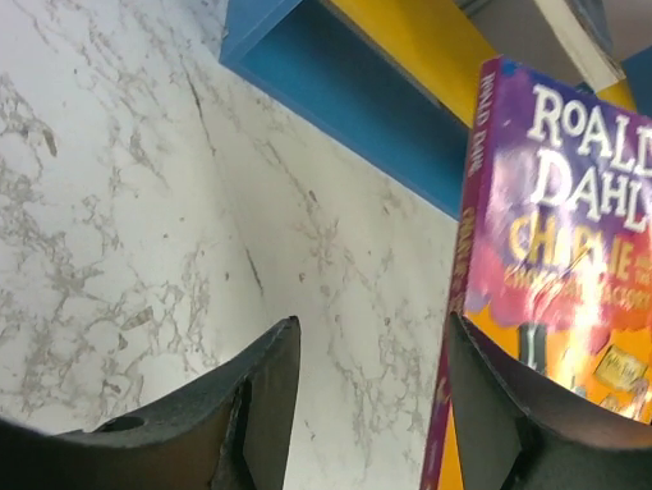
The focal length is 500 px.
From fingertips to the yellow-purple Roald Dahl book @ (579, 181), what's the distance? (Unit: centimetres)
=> 13.8cm
